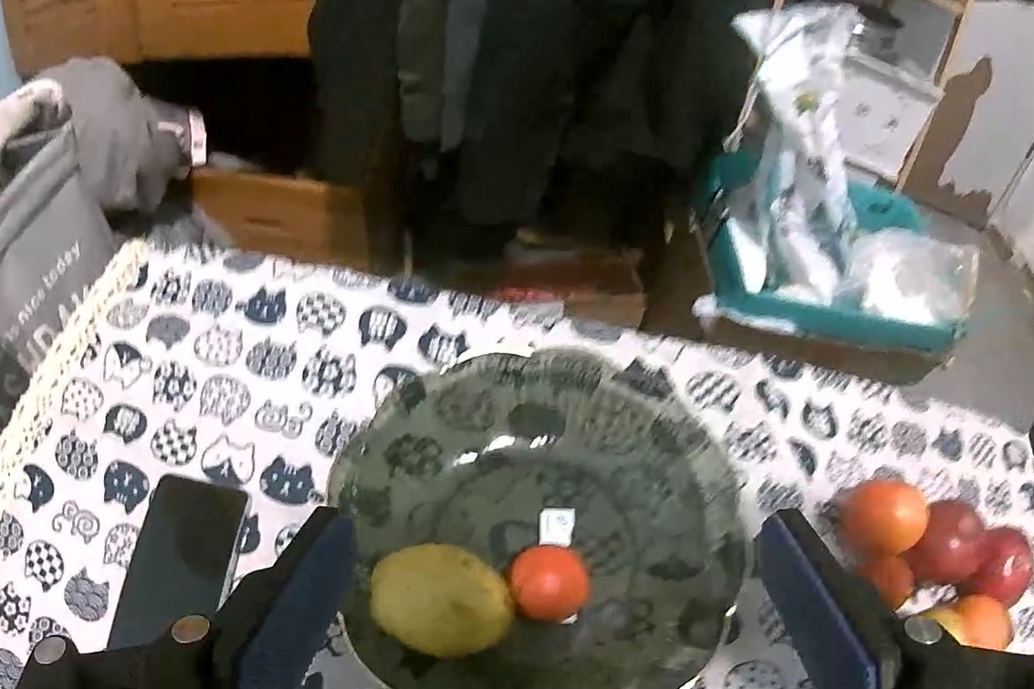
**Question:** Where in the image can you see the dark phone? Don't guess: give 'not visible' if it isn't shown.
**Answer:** <176, 569>

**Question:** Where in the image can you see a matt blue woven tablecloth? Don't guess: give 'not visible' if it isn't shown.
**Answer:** not visible

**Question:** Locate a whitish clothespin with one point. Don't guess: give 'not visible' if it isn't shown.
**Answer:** not visible

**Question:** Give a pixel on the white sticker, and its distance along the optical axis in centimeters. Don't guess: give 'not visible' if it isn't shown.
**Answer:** <557, 526>, 34.8 centimetres

